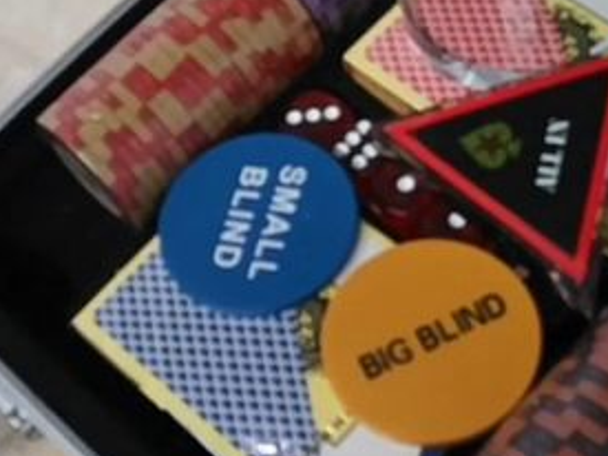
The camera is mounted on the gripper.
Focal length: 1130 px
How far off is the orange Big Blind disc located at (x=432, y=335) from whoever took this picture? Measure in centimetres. 24.7 cm.
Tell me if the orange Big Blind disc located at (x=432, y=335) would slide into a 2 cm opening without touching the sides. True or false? False.
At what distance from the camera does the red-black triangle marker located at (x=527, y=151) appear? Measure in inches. 10.0 in.
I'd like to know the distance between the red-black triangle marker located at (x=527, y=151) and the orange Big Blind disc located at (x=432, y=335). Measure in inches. 1.9 in.
